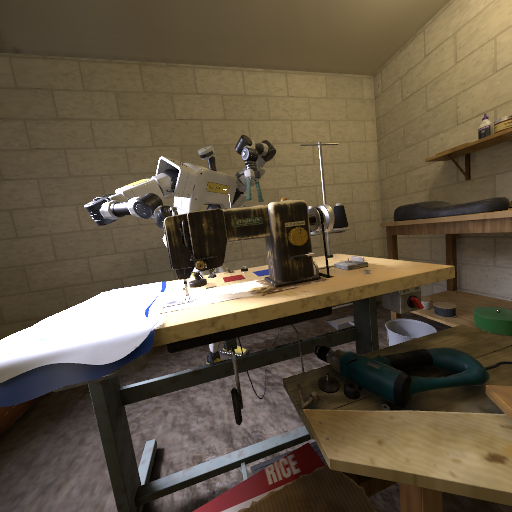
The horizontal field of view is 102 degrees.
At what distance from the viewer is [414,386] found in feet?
1.43

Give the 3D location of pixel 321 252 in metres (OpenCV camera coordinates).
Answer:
(0.737, -0.039, 2.318)

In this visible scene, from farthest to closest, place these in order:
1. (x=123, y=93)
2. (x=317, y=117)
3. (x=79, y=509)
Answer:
(x=317, y=117), (x=123, y=93), (x=79, y=509)

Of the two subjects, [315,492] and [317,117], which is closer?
[315,492]

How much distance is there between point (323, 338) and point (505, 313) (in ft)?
3.77

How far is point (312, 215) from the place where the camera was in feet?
2.17

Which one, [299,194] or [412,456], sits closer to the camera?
[412,456]

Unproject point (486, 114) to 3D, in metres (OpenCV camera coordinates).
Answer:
(1.656, -1.016, 1.480)

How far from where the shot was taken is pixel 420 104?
1.88 metres

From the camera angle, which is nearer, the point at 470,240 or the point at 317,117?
the point at 470,240

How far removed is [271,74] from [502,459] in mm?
2726

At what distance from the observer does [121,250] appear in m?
1.84

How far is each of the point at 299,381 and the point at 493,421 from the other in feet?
1.18

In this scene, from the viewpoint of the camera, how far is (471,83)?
1.53 metres

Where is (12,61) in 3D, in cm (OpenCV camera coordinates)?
(-184.8, -147.6, 156.4)

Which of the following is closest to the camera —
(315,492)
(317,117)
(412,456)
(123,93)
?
(412,456)

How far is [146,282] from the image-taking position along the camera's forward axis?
1908 millimetres

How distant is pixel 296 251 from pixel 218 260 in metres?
0.23

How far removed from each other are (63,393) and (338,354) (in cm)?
190.4

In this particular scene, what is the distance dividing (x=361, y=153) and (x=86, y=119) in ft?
8.79

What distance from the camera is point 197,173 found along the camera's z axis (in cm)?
118.0

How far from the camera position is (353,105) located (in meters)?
2.27

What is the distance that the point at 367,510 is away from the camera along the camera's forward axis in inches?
14.66
